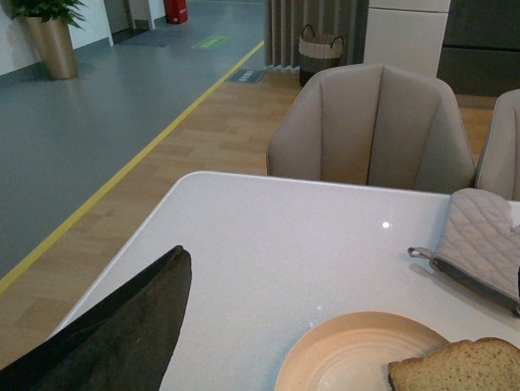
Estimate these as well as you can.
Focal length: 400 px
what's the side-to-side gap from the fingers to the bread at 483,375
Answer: 6.5 inches to the right
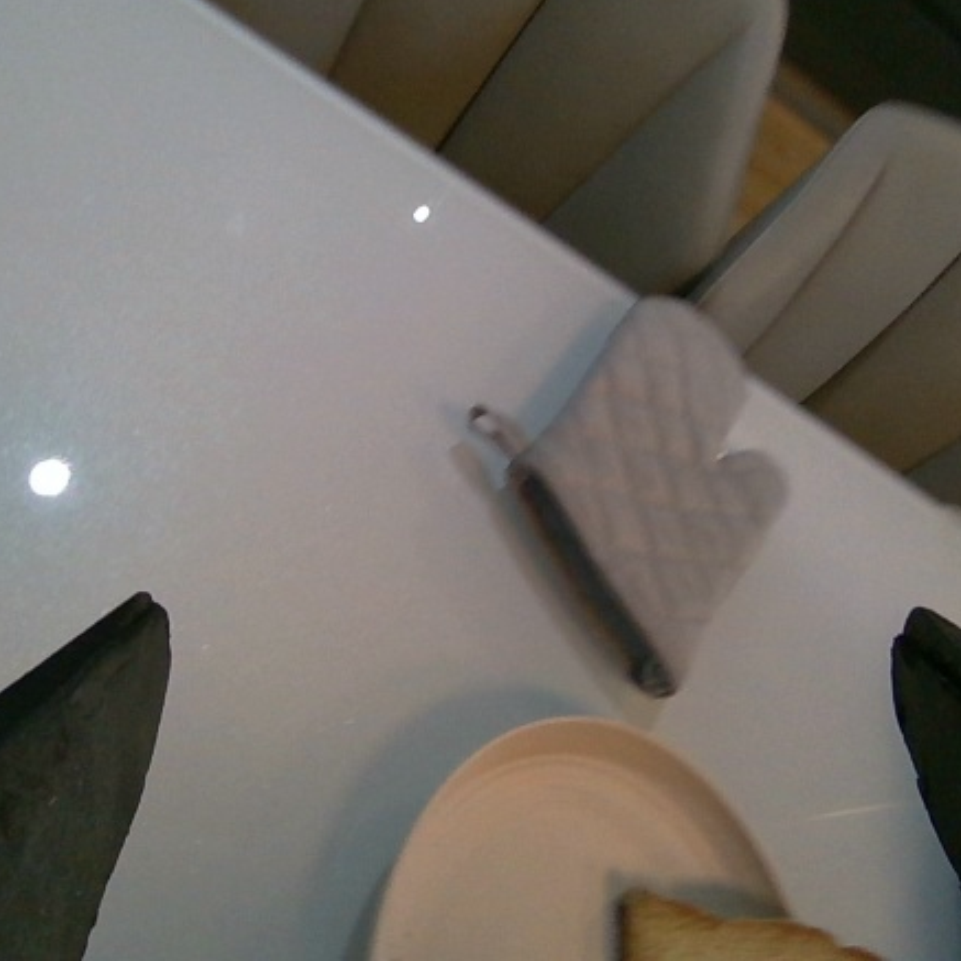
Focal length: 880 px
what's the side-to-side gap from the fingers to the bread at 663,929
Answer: 3.2 inches to the right
